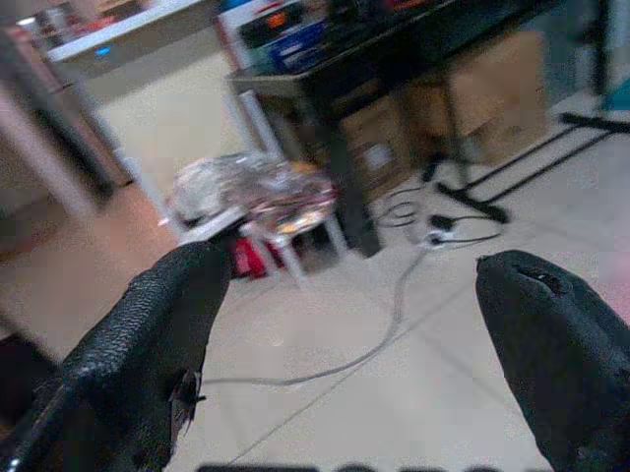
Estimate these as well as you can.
checking depth order, pixel (273,417) or pixel (294,195) nearer the camera? Answer: pixel (273,417)
checking depth order, pixel (323,411) or pixel (143,296) nearer the camera? Answer: pixel (143,296)
checking depth order, pixel (67,408) or pixel (314,218) nearer the camera? Answer: pixel (67,408)
How far away does pixel (543,271) sit from the point where this was shot, in millimetres? A rough figure will do. Answer: 81
